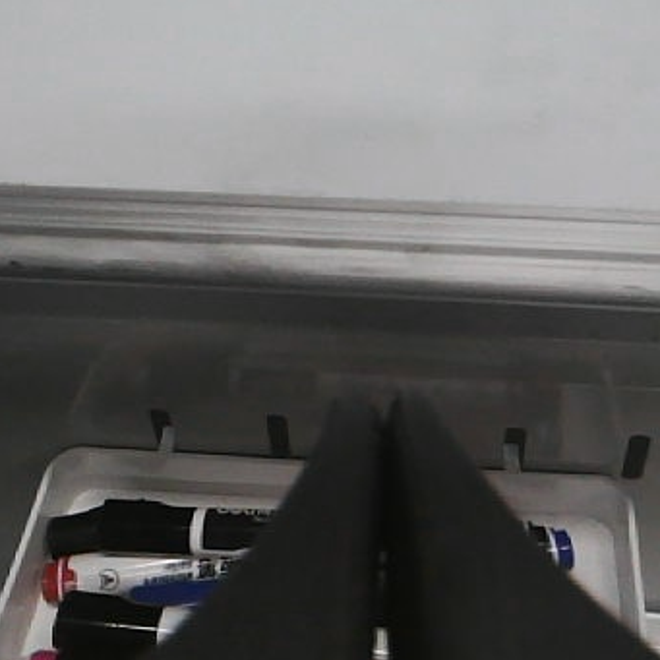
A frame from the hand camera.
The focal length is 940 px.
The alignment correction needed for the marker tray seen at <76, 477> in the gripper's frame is 0.11 m left and 0.14 m down.
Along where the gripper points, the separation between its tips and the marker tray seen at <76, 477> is 0.18 m.
